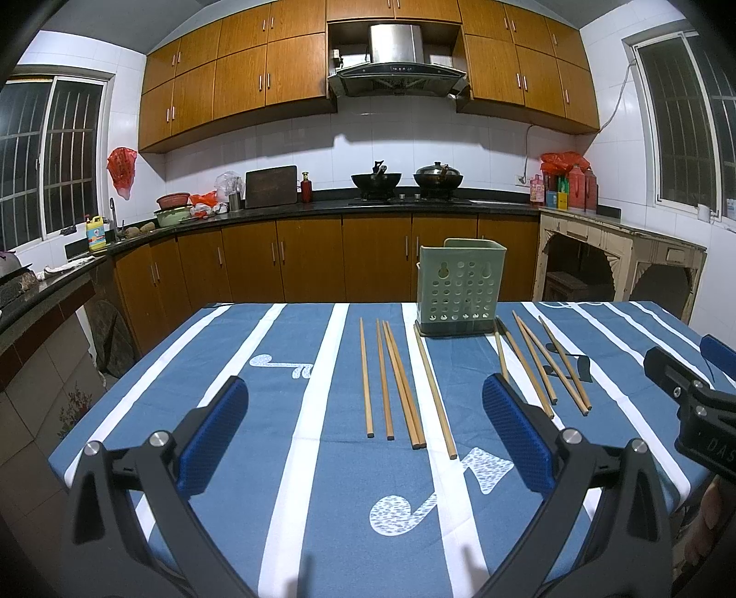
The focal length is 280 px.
(1) dist pixel x=458, y=163 to the blue-and-white striped tablecloth at x=294, y=460? (Unit: metres) A rough figure will do.
Solution: 2.1 m
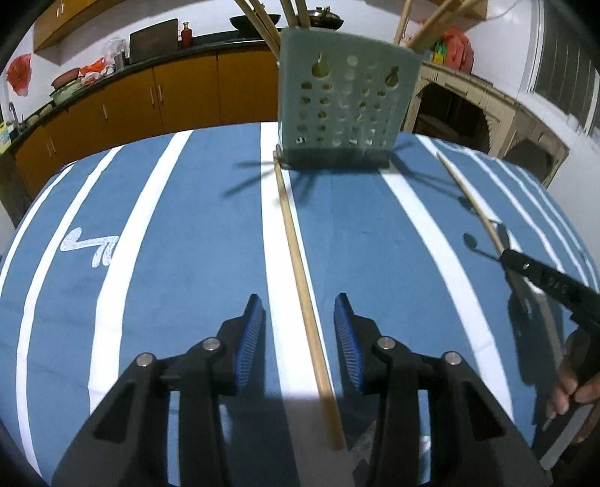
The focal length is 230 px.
(2) dist the green perforated holder at x=347, y=101 to the blue striped cloth at x=179, y=270? (Unit: metres) A rough figure will do.
Solution: 0.2 m
